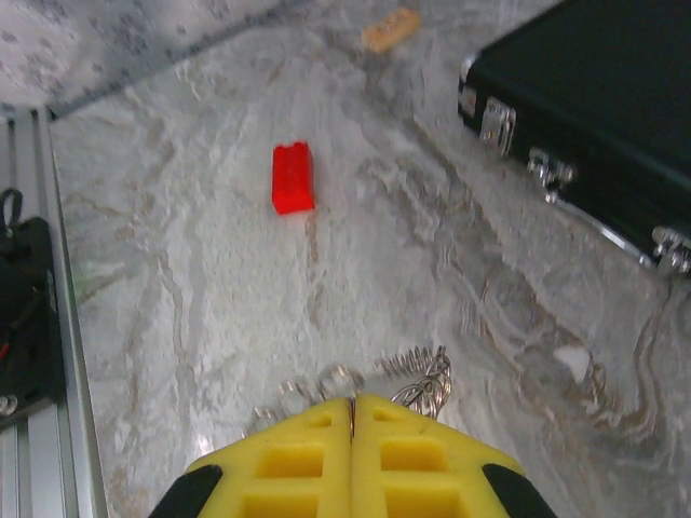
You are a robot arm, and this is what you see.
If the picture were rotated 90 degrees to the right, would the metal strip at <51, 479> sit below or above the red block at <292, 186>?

above

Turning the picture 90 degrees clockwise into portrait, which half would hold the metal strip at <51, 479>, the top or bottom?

top

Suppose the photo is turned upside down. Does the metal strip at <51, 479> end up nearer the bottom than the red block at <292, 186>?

no

